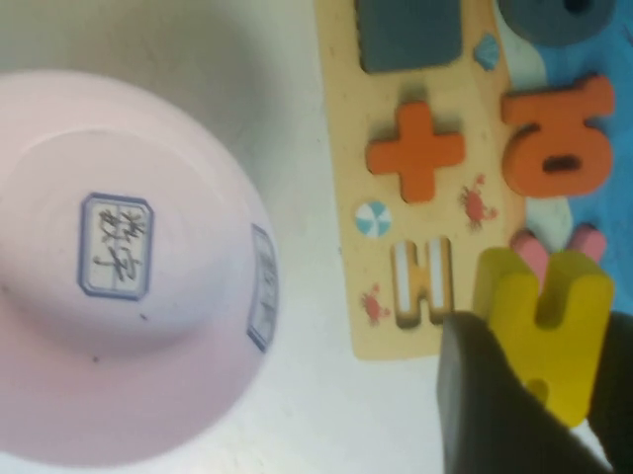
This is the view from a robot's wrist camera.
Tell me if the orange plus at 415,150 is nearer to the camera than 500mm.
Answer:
Yes
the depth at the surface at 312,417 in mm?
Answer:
The range from the camera to the surface at 312,417 is 250mm.
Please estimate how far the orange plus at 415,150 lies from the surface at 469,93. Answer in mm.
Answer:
Taking depth into account, the orange plus at 415,150 and the surface at 469,93 are 28mm apart.
